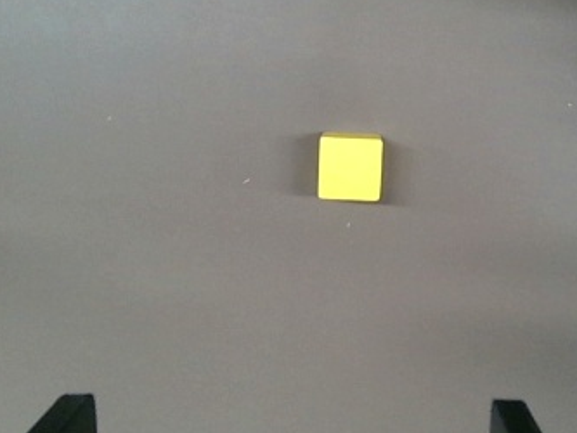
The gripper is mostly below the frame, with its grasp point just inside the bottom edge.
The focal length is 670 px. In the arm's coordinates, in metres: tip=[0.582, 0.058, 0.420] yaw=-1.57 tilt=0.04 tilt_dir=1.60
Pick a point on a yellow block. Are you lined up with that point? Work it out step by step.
Yellow block: pixel (349, 177)
Spot straight below the gripper: (343, 192)
Error right in the picture: about 0.005 m
Error up in the picture: about 0.011 m
Picture right, in the arm's axes = (cos(yaw), sin(yaw)) = (cos(-1.57), sin(-1.57)) = (0.001, -1.000)
Picture up, in the arm's axes = (-sin(yaw), cos(yaw)) = (1.000, 0.001)
Move = error right * picture right + error up * picture up = 0.005 * (0.001, -1.000) + 0.011 * (1.000, 0.001) = (0.011, -0.005) m
New position = tip + move = (0.582, 0.058) + (0.011, -0.005) = (0.593, 0.053) m
Distance to move = sqrt(0.011^2 + (-0.005)^2) = 0.012 m
Lined up (within 0.02 m)? 0.012 < 0.02, so yes
